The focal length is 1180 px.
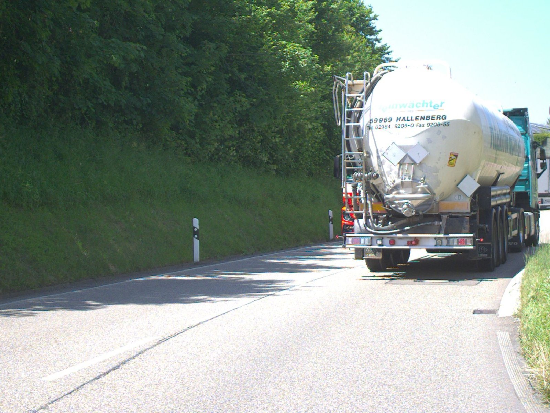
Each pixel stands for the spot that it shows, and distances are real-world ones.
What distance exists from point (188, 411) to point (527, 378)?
309 centimetres

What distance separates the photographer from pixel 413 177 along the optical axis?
20233 mm

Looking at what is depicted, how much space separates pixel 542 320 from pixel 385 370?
2.52 m

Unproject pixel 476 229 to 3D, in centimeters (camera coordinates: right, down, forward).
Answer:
(346, 38, 2024)

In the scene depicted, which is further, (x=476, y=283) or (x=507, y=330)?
(x=476, y=283)

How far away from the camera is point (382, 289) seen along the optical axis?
749 inches

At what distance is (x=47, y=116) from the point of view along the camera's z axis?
1165 inches

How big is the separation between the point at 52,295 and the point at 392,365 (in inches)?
367

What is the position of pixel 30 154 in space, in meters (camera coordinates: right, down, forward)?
(-5.45, -1.16, 26.22)

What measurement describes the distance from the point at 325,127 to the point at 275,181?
21.0ft

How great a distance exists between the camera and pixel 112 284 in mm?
20993

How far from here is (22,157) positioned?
25462mm

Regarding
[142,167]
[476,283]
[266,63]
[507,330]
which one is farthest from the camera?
[266,63]

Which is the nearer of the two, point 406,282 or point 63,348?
point 63,348

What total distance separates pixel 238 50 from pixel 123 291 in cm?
2230

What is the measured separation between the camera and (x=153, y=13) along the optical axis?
31.8 meters

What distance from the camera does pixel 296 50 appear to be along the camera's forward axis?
39.7 metres

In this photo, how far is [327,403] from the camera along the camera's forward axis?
28.5ft

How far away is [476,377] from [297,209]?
32.0m

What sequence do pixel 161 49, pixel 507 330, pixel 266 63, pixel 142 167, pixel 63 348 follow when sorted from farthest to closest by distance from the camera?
1. pixel 266 63
2. pixel 161 49
3. pixel 142 167
4. pixel 507 330
5. pixel 63 348

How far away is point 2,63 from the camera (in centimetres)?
2534

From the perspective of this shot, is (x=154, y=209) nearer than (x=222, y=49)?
Yes

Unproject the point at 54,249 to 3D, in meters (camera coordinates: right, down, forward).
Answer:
(-4.10, 0.80, 21.91)
